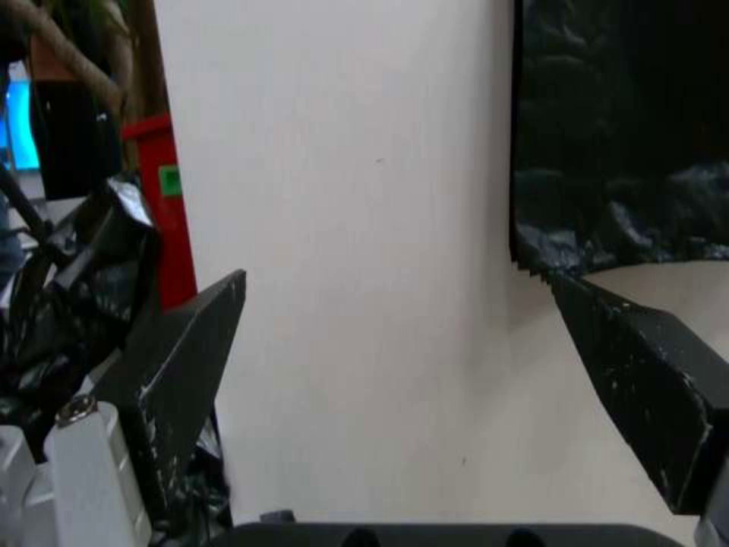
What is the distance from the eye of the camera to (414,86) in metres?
0.449

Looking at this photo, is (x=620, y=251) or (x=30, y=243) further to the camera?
(x=30, y=243)

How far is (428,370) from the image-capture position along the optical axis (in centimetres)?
51.0

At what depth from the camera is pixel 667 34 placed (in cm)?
35.6

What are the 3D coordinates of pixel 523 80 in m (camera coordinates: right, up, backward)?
(0.163, 0.154, -0.381)

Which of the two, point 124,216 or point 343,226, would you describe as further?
point 124,216

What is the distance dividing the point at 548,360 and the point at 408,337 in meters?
0.185

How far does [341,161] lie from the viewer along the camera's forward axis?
1.557 ft

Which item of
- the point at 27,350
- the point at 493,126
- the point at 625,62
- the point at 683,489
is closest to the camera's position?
the point at 683,489

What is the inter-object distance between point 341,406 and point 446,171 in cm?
28.3

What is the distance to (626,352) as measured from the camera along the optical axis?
0.089m

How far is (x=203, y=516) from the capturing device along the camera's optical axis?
1.746 feet

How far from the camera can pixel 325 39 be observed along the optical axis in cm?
45.2

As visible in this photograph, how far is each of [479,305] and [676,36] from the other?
0.931ft

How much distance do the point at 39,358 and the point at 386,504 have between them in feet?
1.828

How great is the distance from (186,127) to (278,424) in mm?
339

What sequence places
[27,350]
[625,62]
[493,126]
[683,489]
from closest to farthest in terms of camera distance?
1. [683,489]
2. [625,62]
3. [493,126]
4. [27,350]

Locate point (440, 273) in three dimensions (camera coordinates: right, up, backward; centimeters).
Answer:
(9.7, 0.4, -48.4)

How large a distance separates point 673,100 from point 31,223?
93.7cm

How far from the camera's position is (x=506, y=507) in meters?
0.532

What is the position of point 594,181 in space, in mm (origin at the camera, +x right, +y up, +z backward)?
(242, 76, -390)

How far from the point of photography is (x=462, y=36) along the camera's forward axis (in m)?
0.432
